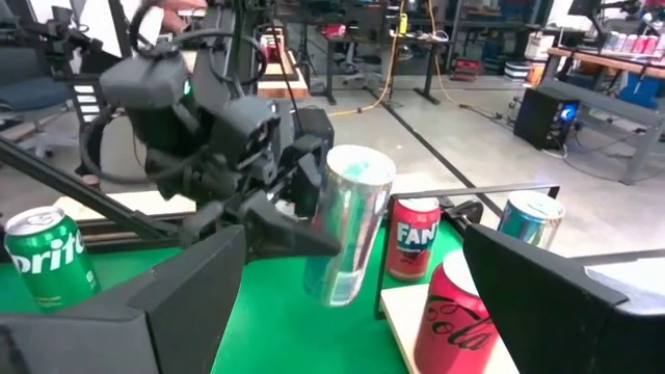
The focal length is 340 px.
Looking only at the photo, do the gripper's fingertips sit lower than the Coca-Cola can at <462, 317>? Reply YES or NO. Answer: NO
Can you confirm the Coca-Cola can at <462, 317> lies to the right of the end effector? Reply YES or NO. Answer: YES
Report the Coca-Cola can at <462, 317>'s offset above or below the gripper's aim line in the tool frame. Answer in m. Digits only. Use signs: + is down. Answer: 0.13
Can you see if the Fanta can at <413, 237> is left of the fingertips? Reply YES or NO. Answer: NO
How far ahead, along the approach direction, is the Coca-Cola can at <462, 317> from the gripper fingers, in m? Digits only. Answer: 0.11
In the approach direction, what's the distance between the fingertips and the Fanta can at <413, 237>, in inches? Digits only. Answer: 12
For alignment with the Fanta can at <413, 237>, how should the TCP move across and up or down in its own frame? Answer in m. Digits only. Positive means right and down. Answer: 0.10, 0.17
